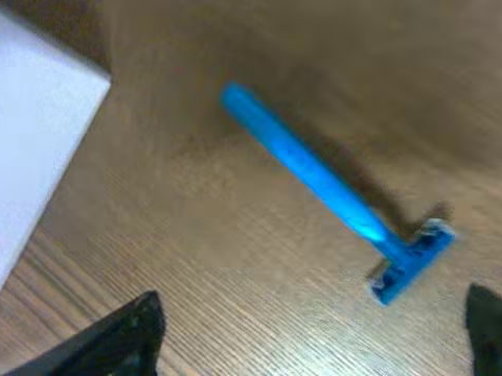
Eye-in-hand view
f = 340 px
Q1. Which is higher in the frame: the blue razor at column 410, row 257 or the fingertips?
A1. The blue razor at column 410, row 257 is higher in the frame.

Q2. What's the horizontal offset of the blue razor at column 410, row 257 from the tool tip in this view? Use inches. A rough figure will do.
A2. It's 2 in to the right.

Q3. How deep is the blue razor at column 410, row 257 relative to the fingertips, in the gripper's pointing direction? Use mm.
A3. 42 mm or so.

